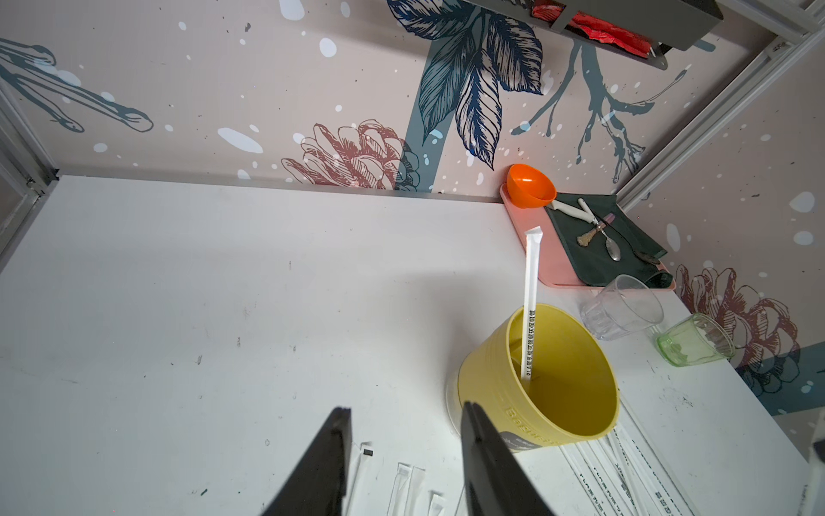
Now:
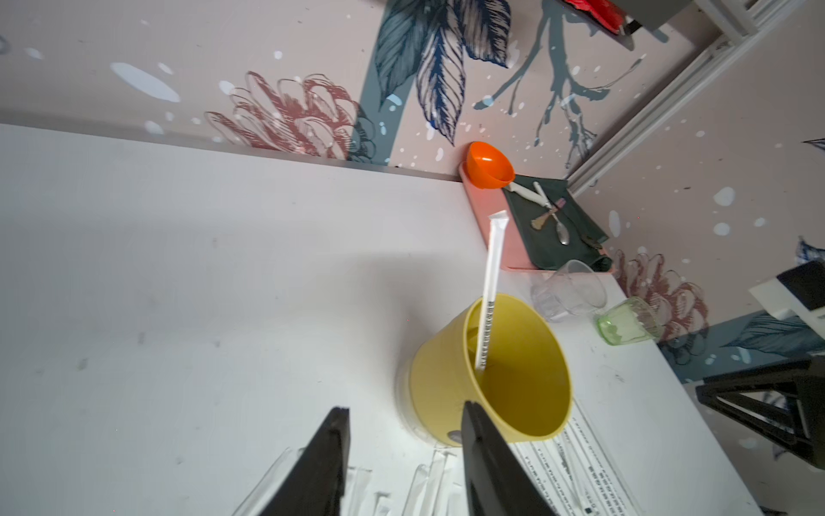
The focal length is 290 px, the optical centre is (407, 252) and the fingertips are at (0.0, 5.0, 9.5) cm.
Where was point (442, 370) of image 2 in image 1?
[487, 379]
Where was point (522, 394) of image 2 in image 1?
[572, 403]
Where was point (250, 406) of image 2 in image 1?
[320, 405]
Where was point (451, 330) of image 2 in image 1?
[494, 341]
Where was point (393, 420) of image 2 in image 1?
[443, 425]
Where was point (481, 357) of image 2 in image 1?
[526, 366]
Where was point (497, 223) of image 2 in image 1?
[532, 237]
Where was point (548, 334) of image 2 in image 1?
[591, 342]
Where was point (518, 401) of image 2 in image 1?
[568, 409]
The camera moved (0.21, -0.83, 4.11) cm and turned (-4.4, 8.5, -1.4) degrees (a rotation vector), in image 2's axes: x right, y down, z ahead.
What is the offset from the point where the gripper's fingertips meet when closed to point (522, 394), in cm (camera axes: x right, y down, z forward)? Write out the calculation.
Match in image 1: (572, 403)
Lens distortion: small
With the camera's turn undone = (572, 403) rotated by (4.4, -8.5, 1.4) degrees = (512, 370)
Disparity in y = 370 - 394 = -24 px
Pixels from centre = 370 - 252 = 118 px
Depth = (focal length × move down - pixels from centre × move ahead) / disparity = (290 × (-0.83) - 118 × 4.11) / (-24) = (-240.7 - 484.98) / (-24) = -725.68 / (-24) = 30.2 cm
Right of the camera ≈ 12.0 cm
Down from the camera ≈ 13.9 cm
From the fingertips = (right, down, depth) - fingertips = (12.0, 13.9, 30.2) - (0.0, 5.0, 9.5) = (12.0, 8.9, 20.7) cm
If I closed now, would that point be between the fingertips? no
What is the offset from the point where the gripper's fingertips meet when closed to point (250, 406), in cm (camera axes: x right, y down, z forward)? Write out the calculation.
Match in image 1: (320, 405)
Lens distortion: small, but non-square pixels can throw off triangulation
Depth ≈ 28.3 cm
Right of the camera ≈ -15.3 cm
Down from the camera ≈ 14.1 cm
From the fingertips = (right, down, depth) - fingertips = (-15.3, 14.1, 28.3) - (0.0, 5.0, 9.5) = (-15.3, 9.1, 18.8) cm
If I closed now, would that point be between the fingertips? no
